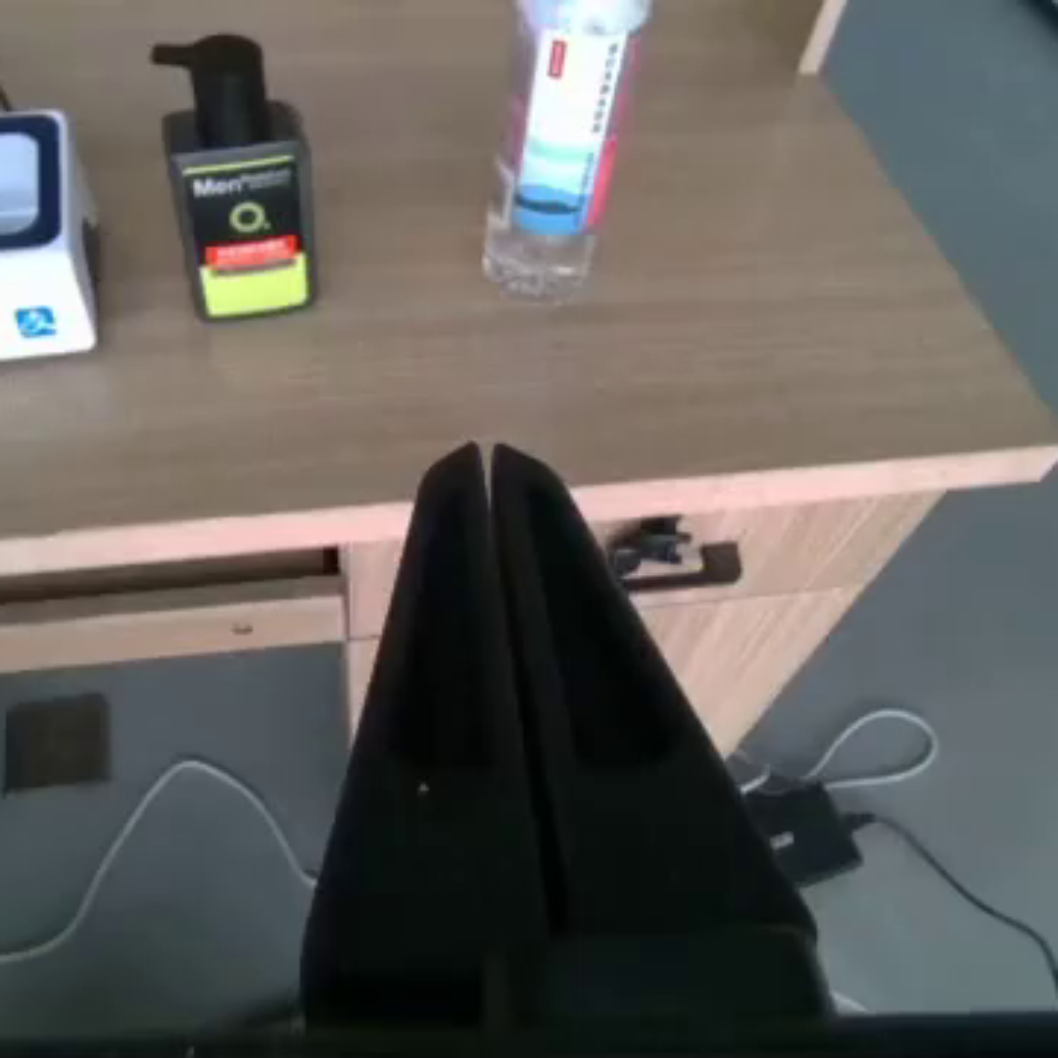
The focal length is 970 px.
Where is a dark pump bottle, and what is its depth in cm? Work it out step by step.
Location: (233, 142)
Edges: (174, 186), (307, 163)
Span in pixels = sqrt((307 - 174)^2 + (186 - 163)^2) = 135 px
Actual span ≈ 6.0 cm
Distance from the camera = focal length * actual span / span in pixels = 970 * 6.0 / 135 = 43.1 cm
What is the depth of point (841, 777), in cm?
117.8
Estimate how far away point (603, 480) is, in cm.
45.9
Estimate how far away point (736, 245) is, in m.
0.566
